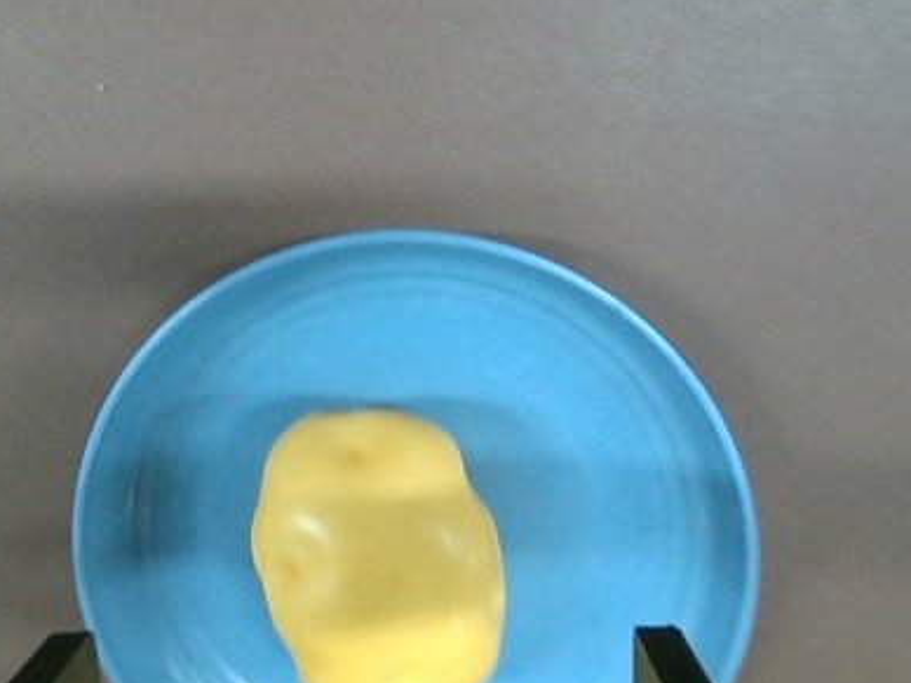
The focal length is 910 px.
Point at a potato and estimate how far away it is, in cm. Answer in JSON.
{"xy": [379, 566], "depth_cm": 22.4}
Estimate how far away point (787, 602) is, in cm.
27.8
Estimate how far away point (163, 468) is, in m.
0.27
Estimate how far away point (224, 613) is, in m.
0.28
